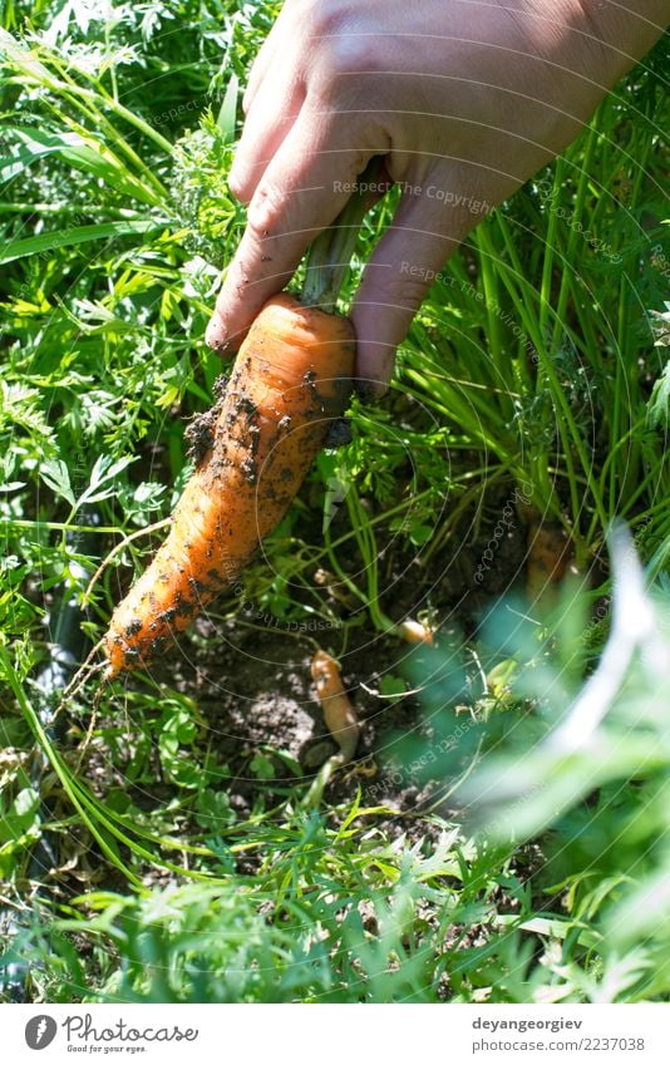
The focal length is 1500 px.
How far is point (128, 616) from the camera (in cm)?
49.4
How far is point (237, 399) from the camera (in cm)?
47.3
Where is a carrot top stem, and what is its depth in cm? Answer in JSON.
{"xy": [339, 243], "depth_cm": 45.1}
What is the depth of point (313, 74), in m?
0.42
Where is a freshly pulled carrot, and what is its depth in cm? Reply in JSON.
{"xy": [240, 473], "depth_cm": 47.5}
